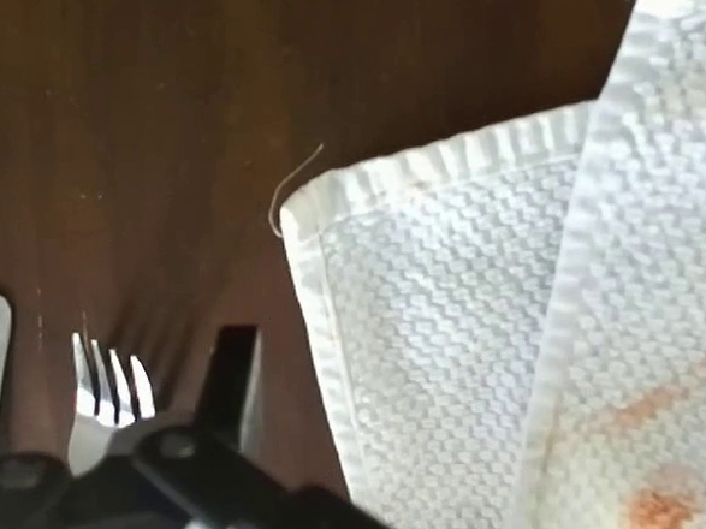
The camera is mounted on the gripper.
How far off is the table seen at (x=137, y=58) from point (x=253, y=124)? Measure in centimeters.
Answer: 3.6 cm
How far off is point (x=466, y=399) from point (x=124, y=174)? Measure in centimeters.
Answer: 11.2 cm
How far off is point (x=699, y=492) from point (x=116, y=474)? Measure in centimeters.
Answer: 16.5 cm
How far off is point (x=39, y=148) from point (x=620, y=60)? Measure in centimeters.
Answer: 15.8 cm
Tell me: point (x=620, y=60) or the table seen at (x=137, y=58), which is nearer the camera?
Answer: point (x=620, y=60)
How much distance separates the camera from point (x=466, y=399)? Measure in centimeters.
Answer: 23.3 cm
